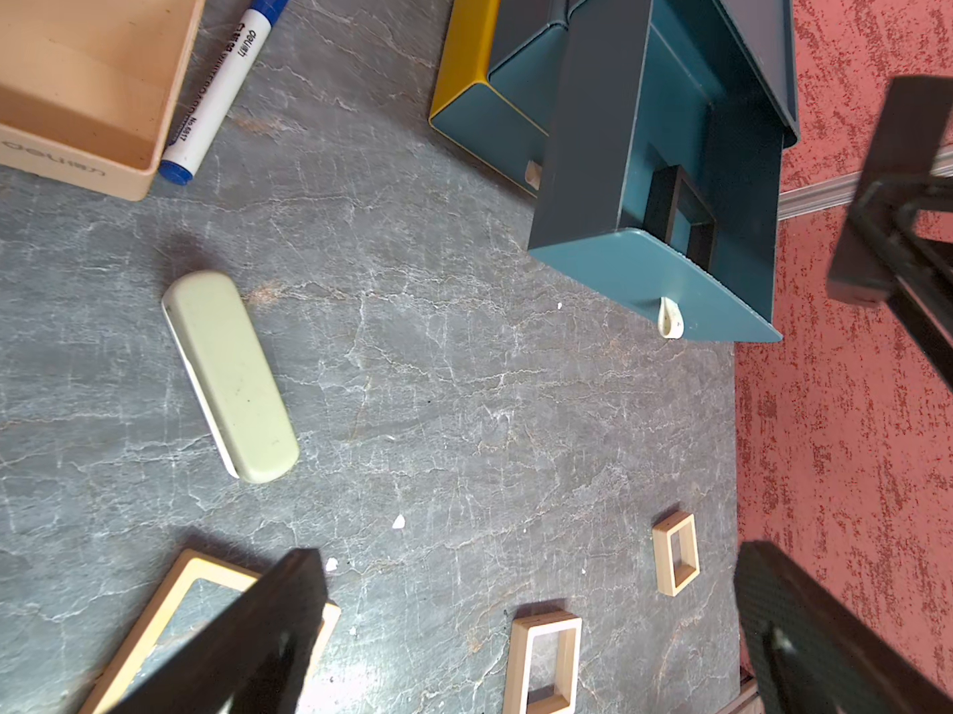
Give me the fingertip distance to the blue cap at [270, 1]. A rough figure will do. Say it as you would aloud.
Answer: Thirty-four centimetres
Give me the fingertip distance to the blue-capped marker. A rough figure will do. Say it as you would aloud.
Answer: Twenty-nine centimetres
